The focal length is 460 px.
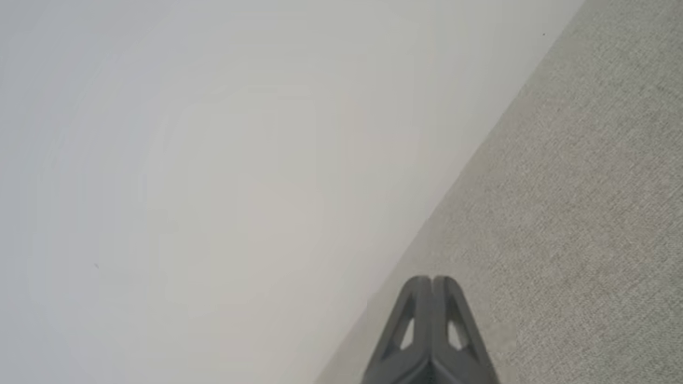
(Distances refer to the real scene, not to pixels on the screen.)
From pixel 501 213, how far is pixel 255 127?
369 millimetres

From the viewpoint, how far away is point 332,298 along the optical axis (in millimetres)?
707

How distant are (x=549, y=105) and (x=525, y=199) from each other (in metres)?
0.080

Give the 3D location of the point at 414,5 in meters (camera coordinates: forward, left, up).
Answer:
(0.526, -0.084, 0.213)

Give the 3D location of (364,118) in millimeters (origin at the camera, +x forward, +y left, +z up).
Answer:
(588, -31, 91)

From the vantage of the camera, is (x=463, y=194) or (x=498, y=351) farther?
(x=463, y=194)

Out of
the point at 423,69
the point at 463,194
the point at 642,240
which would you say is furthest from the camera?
the point at 423,69

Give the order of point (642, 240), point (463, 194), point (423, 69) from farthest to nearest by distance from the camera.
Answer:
1. point (423, 69)
2. point (463, 194)
3. point (642, 240)

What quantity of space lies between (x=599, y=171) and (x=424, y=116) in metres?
0.371

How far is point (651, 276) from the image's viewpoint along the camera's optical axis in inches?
6.54

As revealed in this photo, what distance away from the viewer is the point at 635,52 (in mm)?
239

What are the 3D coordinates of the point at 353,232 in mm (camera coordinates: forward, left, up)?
(656, -19, -58)

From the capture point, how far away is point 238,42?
0.541 m

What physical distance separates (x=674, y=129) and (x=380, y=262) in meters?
0.522

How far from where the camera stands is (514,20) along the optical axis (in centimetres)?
51.8

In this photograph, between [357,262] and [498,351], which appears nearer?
[498,351]

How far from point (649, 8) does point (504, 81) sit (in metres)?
0.304

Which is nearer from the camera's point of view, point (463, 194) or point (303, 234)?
point (463, 194)

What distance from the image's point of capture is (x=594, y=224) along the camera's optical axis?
0.209 metres

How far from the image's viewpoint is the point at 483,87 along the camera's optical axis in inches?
21.90

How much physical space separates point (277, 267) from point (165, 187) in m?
0.176

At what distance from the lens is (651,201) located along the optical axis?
0.596ft

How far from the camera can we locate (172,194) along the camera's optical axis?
2.026 ft
